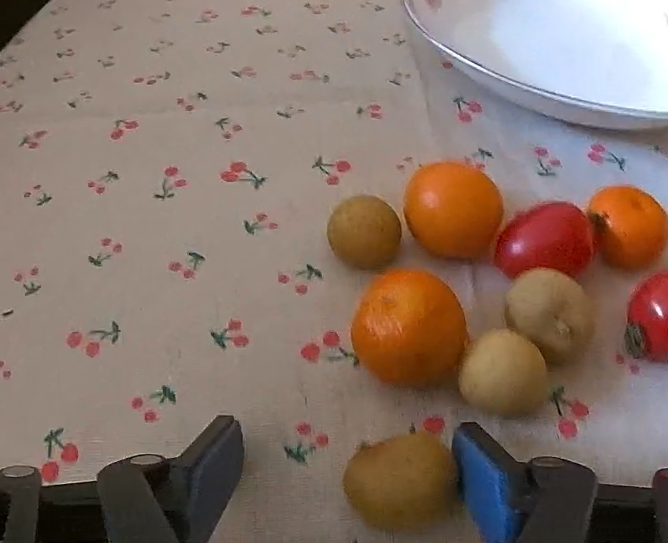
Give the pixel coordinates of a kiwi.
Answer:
(399,479)

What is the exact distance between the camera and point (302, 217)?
22.5 centimetres

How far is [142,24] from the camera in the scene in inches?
12.99

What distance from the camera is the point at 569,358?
0.569 ft

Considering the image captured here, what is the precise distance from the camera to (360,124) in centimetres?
26.0

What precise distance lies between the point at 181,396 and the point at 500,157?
16.5 centimetres

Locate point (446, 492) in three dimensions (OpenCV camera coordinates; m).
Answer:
(0.029, 0.057, 0.144)

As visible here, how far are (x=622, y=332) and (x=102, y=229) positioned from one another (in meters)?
0.20

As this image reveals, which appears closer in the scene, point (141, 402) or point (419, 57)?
point (141, 402)

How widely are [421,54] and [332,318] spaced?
17.4 cm

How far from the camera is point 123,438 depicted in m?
0.17

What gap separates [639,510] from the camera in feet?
0.28

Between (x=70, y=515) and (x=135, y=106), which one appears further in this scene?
(x=135, y=106)

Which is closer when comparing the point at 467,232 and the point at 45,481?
the point at 45,481

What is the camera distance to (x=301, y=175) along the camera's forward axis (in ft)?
0.79

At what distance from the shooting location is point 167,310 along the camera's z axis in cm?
19.8

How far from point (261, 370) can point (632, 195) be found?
0.15 metres

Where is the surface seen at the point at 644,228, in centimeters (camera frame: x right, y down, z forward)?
(11.3, -1.7, 19.4)
